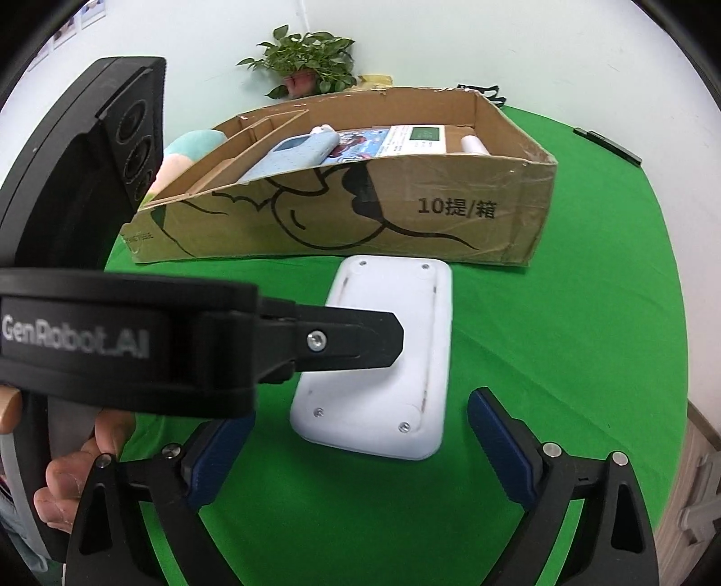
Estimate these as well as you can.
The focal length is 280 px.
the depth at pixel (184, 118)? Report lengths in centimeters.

Somewhere near 82.5 cm.

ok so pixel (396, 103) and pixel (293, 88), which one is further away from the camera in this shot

The more distant is pixel (293, 88).

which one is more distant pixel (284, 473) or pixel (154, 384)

Pixel (284, 473) is further away.

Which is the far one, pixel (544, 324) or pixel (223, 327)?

Pixel (544, 324) is deeper.

